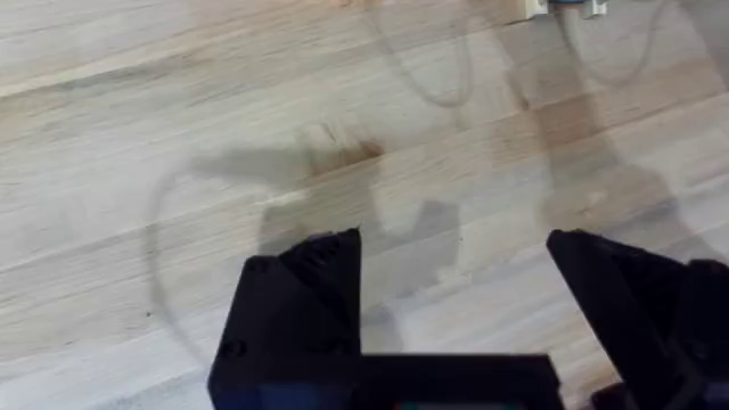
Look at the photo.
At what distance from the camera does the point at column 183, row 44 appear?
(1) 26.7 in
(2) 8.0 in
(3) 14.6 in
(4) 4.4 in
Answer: 3
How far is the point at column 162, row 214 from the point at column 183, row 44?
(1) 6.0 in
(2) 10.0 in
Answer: 1
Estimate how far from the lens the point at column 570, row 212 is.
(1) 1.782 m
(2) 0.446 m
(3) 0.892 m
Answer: 2
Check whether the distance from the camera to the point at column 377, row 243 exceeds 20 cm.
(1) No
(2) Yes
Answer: 2
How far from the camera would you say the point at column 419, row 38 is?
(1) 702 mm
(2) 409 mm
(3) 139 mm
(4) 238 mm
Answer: 2
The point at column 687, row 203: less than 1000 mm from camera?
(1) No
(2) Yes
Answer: 2
